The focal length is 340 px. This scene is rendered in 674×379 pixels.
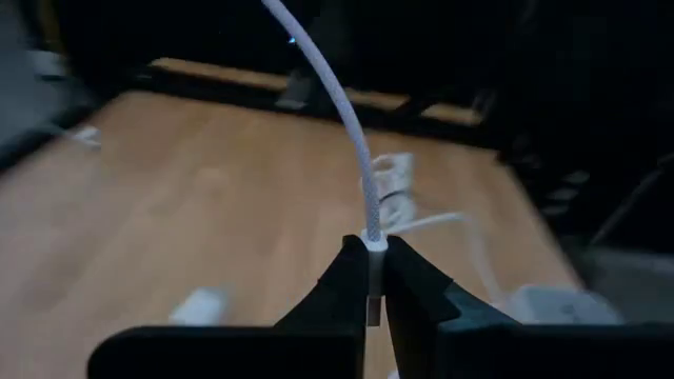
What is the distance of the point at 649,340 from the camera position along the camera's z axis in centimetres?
3.4

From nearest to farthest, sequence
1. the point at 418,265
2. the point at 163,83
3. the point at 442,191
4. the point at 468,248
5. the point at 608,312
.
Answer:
1. the point at 418,265
2. the point at 608,312
3. the point at 468,248
4. the point at 442,191
5. the point at 163,83

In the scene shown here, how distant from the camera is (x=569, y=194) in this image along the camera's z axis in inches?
28.23

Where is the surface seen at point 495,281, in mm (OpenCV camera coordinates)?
(189, 107, 411)

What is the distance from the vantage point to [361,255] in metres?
0.090

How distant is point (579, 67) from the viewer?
58.5 cm

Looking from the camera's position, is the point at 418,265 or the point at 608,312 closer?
the point at 418,265

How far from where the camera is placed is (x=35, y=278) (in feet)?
1.032

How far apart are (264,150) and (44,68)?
104.49 inches

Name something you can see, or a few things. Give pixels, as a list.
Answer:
- USB (353, 126)

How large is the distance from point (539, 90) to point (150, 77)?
0.726 metres

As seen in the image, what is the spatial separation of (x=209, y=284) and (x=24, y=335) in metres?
0.143

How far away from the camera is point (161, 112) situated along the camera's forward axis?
1.929 ft

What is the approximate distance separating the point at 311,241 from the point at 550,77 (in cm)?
51.7

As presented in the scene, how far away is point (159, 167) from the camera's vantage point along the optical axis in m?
0.470

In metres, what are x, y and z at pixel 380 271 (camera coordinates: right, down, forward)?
(0.011, 0.021, 0.092)

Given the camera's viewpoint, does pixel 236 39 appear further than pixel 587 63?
Yes

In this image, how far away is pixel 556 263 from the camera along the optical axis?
1.486 ft
